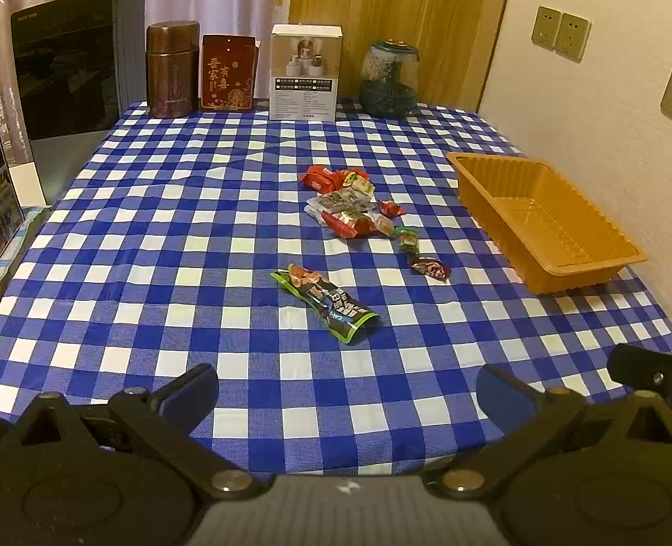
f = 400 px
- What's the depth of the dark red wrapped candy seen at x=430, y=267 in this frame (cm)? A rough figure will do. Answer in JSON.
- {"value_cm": 44}
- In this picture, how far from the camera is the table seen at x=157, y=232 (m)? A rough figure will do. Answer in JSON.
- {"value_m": 0.45}
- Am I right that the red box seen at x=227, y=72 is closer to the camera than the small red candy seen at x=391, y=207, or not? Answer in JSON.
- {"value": false}
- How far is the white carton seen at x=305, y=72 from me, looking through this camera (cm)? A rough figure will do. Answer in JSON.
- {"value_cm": 69}
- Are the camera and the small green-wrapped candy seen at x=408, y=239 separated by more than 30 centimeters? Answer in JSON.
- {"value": true}
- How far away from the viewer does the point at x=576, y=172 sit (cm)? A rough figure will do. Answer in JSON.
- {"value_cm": 62}
